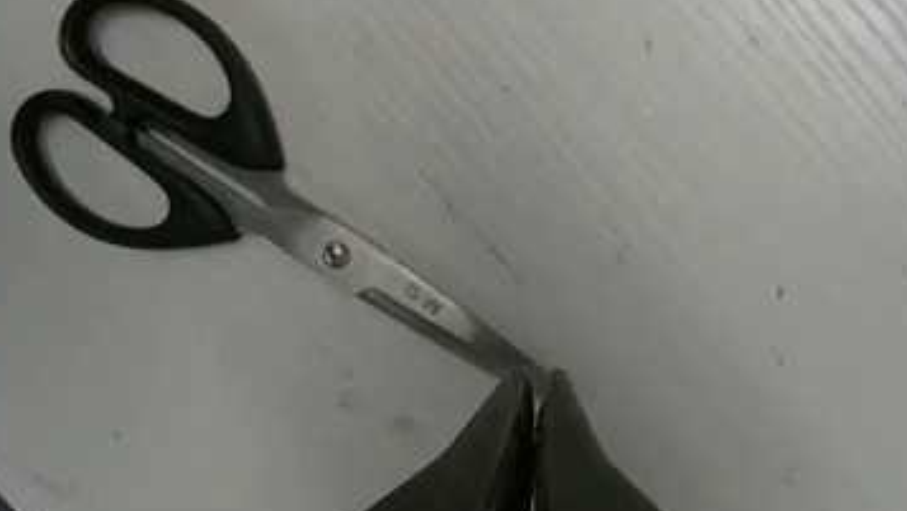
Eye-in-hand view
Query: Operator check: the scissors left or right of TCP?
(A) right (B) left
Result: B
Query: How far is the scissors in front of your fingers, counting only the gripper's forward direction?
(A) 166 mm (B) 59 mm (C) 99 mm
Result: C
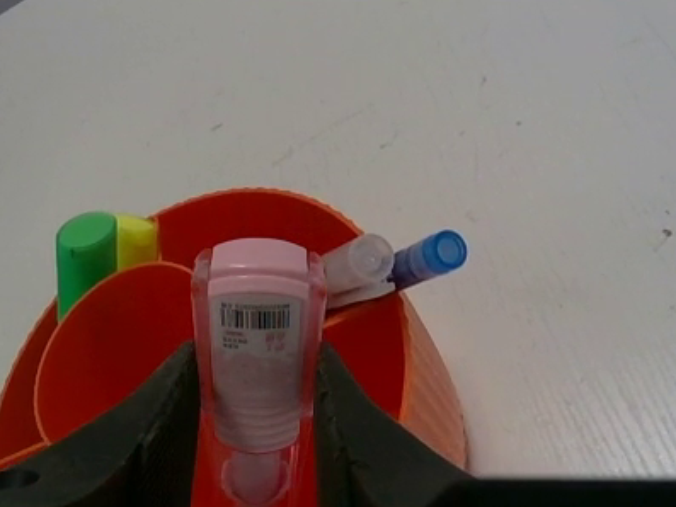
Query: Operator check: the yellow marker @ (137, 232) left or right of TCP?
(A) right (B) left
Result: B
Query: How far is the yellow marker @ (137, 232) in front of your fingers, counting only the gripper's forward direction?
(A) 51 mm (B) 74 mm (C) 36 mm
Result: B
